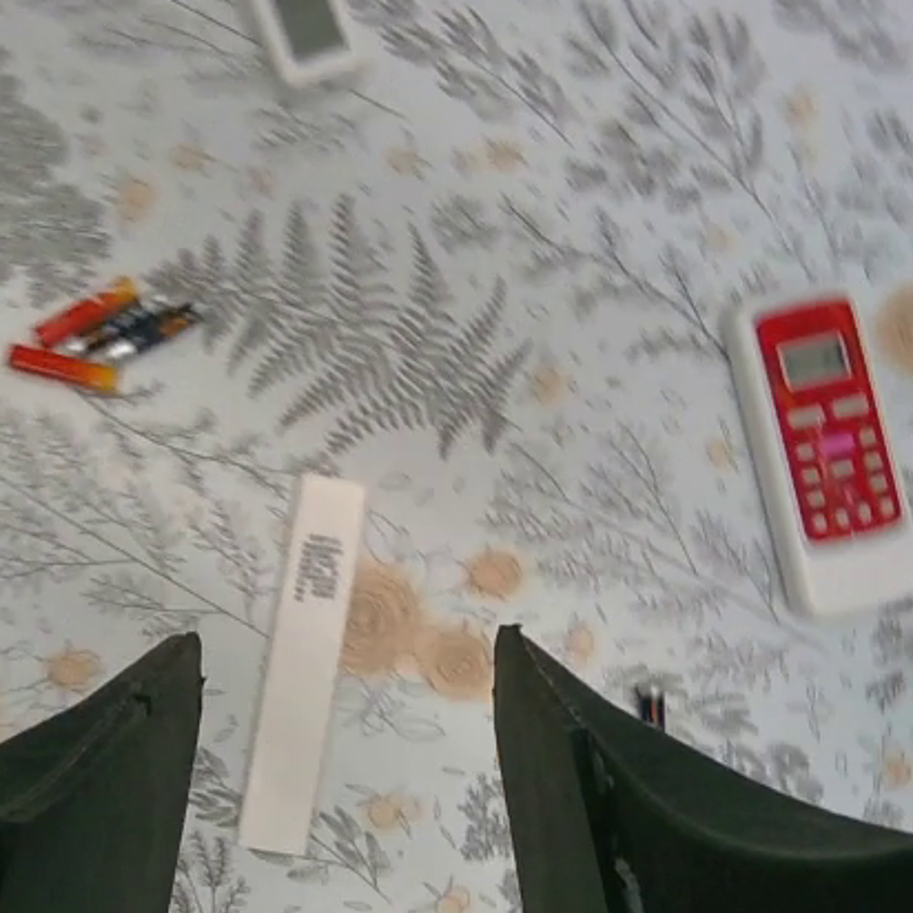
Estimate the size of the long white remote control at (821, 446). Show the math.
Real span ≈ 12.8 cm
Endpoints: (784, 298), (862, 608)
Apparent span = √((862 − 784)² + (608 − 298)²) = 320 px
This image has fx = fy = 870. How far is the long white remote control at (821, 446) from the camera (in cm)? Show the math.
Depth = focal length × real span / apparent span = 870 × 12.8 / 320 = 34.8 cm
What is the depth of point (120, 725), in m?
0.101
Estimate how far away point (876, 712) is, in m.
0.362
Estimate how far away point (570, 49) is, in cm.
36.0
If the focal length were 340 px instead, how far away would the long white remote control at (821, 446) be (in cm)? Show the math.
Depth = focal length × real span / apparent span = 340 × 12.8 / 320 = 13.6 cm
